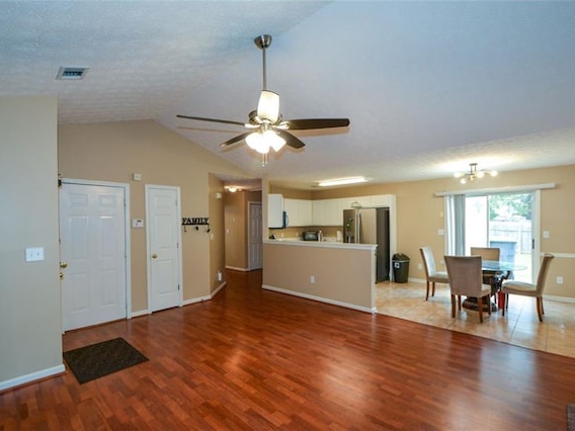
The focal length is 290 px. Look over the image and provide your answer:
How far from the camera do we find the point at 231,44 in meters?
2.53

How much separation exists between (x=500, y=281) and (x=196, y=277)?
5062 mm

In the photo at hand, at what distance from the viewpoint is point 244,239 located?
8.24 metres

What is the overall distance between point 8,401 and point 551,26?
5.13 m

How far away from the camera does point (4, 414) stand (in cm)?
234

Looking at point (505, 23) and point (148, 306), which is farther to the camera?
point (148, 306)

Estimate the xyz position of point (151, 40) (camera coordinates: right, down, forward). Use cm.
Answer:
(-102, -131, 221)

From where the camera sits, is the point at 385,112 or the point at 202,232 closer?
the point at 385,112

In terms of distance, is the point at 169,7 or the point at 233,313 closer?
the point at 169,7

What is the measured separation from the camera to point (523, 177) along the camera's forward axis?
5.24m

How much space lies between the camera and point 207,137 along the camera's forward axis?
4.97 m

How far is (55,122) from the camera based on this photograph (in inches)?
115

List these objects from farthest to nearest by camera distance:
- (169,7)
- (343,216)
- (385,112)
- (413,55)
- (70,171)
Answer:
(343,216) → (70,171) → (385,112) → (413,55) → (169,7)

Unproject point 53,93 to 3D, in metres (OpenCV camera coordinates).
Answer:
(-2.26, -1.18, 2.87)

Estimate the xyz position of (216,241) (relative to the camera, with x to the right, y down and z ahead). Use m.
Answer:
(-1.47, 0.53, 6.04)

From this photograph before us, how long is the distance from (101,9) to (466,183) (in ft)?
20.7

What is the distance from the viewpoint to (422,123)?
337 cm

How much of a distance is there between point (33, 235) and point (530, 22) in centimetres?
446

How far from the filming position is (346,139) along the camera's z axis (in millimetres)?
4092

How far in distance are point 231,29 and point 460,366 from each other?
3693mm

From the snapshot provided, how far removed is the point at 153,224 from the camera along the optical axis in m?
4.80

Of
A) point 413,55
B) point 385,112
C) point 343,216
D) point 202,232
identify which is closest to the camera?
point 413,55

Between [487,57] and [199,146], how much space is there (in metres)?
4.43
